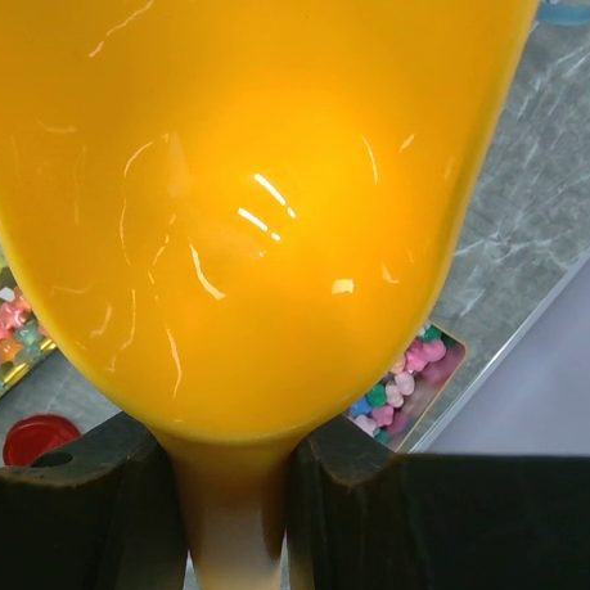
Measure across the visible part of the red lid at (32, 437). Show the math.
Real size: about 6.1 cm
Endpoints: (3, 454), (67, 419)
Size in pixels = sqrt((67 - 3)^2 + (454 - 419)^2) = 73 px
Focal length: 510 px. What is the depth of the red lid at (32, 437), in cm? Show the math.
Depth = focal length * real size / size in pixels = 510 * 6.1 / 73 = 42.6 cm
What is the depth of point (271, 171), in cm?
6.5
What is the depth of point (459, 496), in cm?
3.2
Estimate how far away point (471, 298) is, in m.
0.458
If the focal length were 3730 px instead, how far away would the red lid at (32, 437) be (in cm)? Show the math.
Depth = focal length * real size / size in pixels = 3730 * 6.1 / 73 = 311.7 cm
